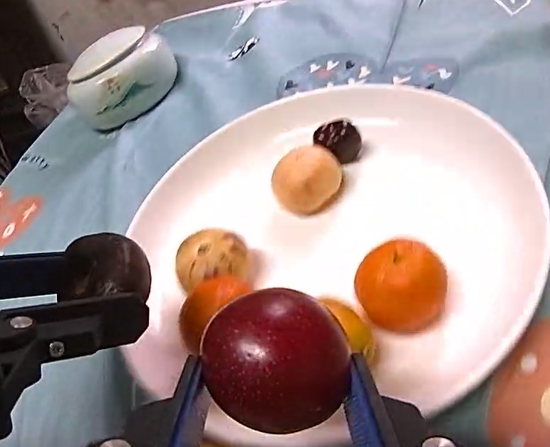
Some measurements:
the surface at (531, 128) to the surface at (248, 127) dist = 0.209 m
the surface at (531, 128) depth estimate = 0.266 m
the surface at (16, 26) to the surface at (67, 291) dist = 1.611 m
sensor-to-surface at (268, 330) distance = 0.102 m
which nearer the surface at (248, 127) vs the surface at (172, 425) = The surface at (172, 425)
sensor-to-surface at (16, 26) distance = 1.287 m
